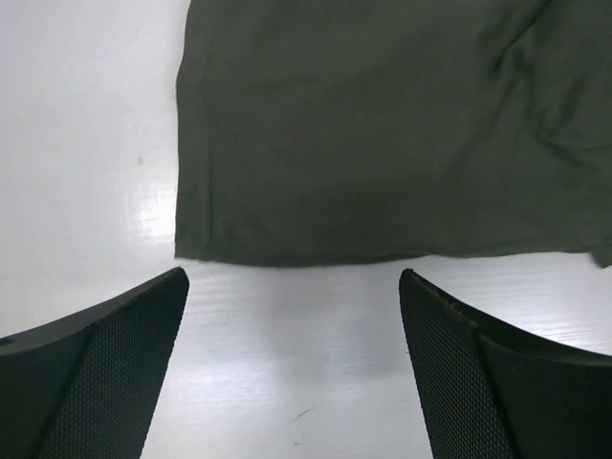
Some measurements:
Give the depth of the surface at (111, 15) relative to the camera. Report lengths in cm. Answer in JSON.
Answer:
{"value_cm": 21.7}
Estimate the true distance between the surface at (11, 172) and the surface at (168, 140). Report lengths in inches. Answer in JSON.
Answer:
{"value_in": 3.7}
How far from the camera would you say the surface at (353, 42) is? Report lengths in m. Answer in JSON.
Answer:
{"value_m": 0.211}
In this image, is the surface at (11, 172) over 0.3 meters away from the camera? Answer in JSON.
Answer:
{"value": false}
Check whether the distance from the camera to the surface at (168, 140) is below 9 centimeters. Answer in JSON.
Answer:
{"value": false}
